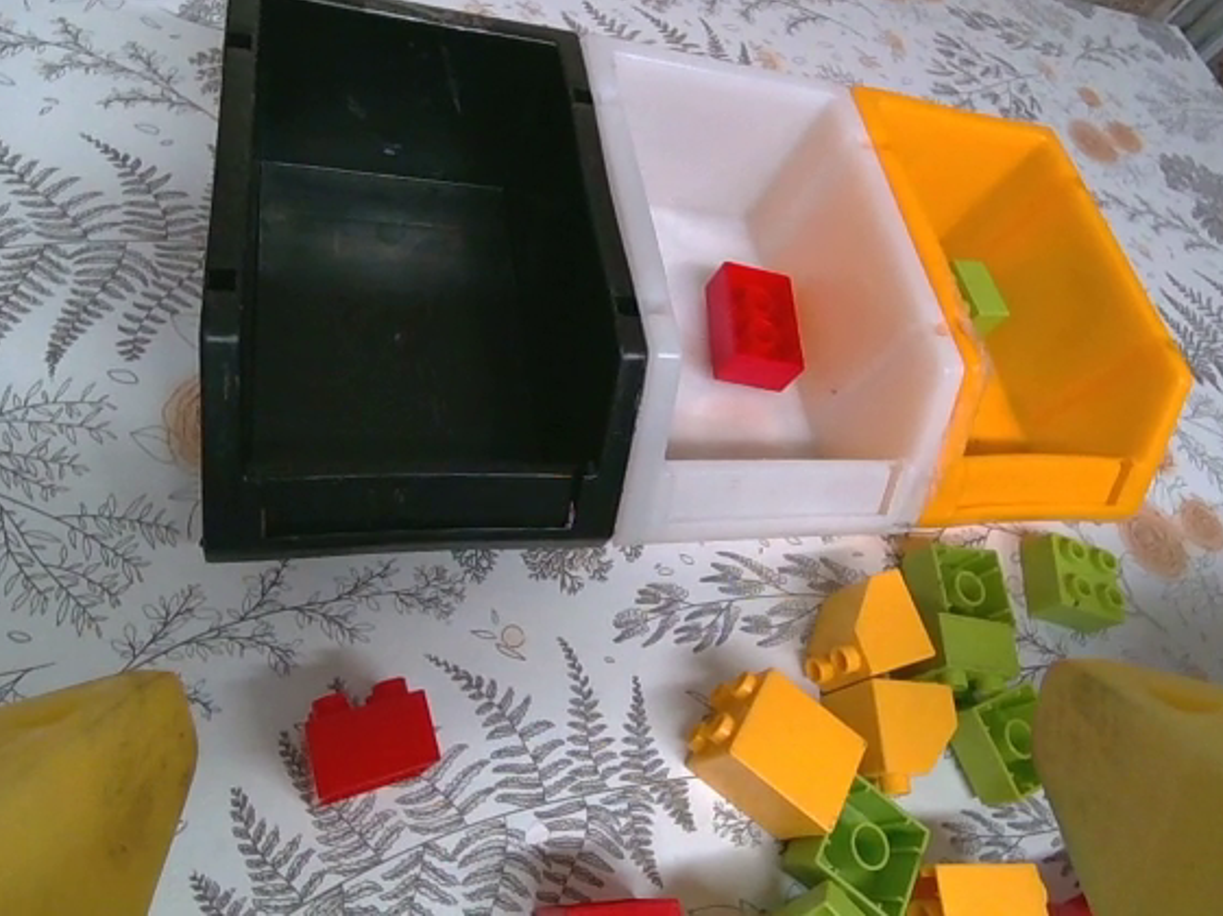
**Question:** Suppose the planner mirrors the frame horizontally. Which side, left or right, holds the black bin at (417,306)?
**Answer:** right

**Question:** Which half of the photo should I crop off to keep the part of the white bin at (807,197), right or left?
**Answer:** left

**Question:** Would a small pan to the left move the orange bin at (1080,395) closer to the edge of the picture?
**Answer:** yes

